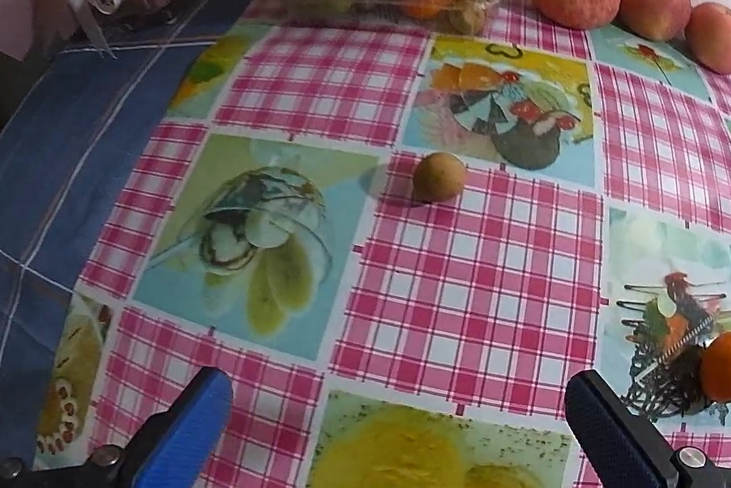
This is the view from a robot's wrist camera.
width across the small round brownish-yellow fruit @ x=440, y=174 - 2.6 cm
